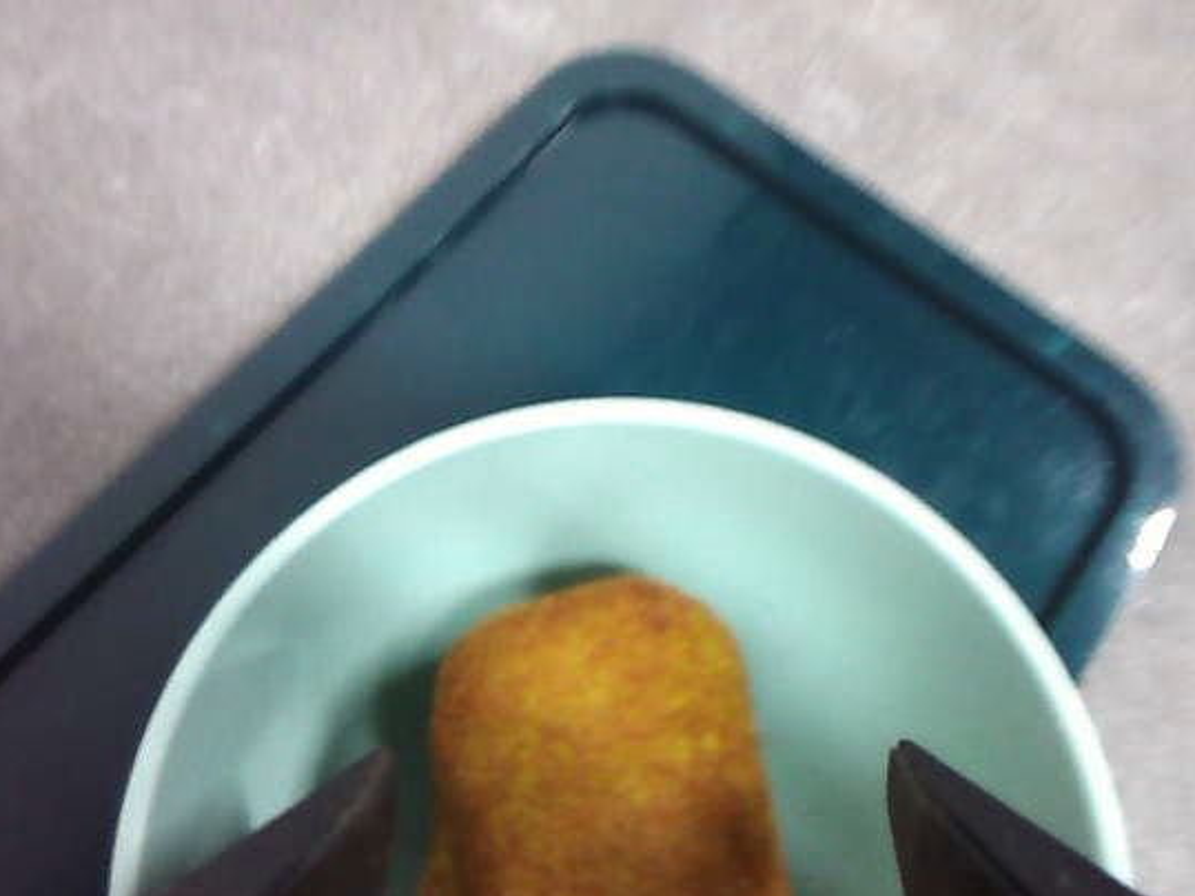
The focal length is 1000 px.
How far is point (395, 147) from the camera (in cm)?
22.3
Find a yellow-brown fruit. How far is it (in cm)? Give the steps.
Pixel: (604, 817)
Opposite edges: (433, 819), (774, 819)
Apparent size = 774 - 433 = 341 px
True size: about 5.0 cm
Depth = focal length * true size / apparent size = 1000 * 5.0 / 341 = 14.7 cm
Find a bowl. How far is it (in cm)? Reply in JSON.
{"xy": [921, 577], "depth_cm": 14.9}
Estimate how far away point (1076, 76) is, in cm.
25.6
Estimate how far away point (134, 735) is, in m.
0.17
